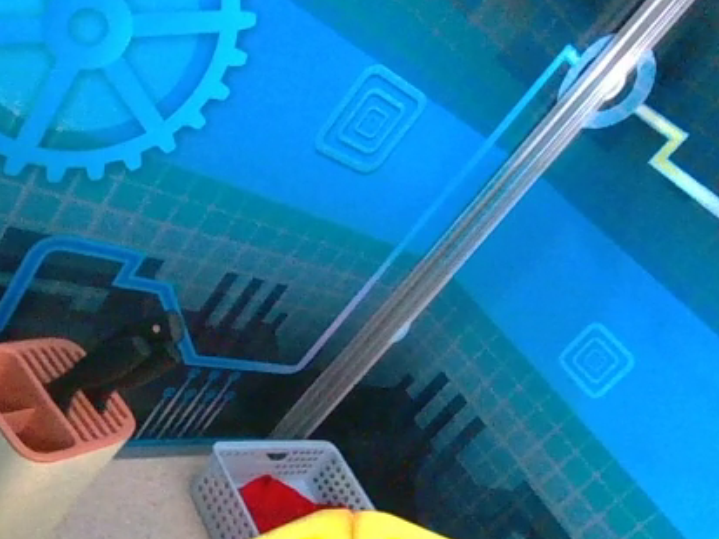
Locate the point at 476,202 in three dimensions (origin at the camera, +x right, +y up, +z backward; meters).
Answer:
(0.164, 0.094, -0.967)

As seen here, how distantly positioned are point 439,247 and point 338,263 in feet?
0.57

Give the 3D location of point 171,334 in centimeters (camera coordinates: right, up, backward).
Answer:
(-16.3, -5.7, -58.2)

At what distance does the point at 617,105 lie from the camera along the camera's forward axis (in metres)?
0.89

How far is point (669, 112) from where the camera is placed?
850 millimetres

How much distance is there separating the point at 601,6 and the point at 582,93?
0.11 meters

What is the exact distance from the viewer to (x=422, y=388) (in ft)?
3.31

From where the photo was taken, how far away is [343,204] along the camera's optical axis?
83.5 centimetres

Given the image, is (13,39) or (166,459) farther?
(166,459)

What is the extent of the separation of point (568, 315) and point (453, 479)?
0.927 ft

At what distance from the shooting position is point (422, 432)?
1.00 m

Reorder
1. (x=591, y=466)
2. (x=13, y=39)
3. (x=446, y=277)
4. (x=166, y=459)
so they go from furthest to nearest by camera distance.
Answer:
(x=446, y=277) > (x=166, y=459) > (x=591, y=466) > (x=13, y=39)

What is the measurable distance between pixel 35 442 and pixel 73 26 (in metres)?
0.35

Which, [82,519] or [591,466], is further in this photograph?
[591,466]

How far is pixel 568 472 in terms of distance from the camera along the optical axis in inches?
33.69

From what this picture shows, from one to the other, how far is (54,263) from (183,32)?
260 mm

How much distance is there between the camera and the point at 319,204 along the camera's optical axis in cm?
81.1

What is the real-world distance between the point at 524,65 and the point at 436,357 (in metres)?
0.42

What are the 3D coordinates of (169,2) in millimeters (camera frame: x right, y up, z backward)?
(-154, 216, -552)

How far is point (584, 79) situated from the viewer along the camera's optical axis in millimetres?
899

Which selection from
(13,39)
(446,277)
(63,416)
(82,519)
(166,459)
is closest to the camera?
(13,39)

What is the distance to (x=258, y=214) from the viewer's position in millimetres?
767

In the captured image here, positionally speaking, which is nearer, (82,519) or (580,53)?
(82,519)
